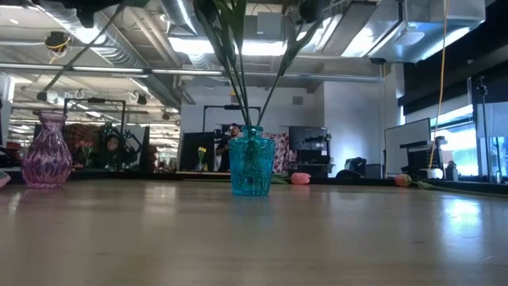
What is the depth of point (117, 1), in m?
0.444
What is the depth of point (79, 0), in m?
0.427
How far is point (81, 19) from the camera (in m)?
0.464
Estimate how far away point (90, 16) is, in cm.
49.6
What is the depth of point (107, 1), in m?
0.435
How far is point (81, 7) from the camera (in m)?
0.444
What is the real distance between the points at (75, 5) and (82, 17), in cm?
2.4
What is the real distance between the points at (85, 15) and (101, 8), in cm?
7.6
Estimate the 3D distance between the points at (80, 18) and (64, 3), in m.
0.046
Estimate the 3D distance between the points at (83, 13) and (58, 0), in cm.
7.3
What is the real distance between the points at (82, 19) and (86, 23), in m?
0.013
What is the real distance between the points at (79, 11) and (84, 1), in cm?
4.6
